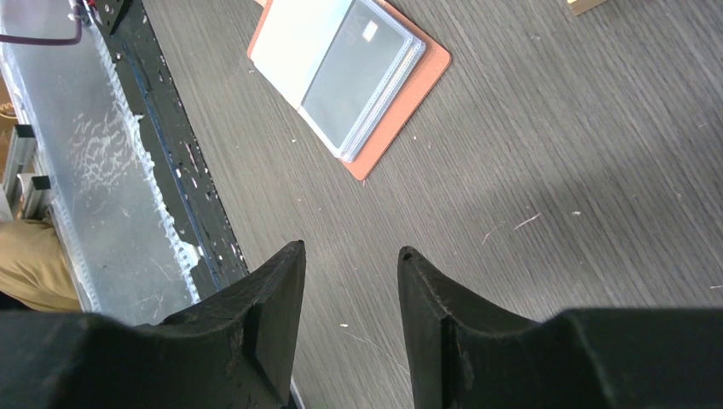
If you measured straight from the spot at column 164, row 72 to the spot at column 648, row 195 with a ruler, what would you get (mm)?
453 mm
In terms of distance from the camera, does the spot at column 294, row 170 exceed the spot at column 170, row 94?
No
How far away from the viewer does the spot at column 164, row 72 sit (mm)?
412 mm
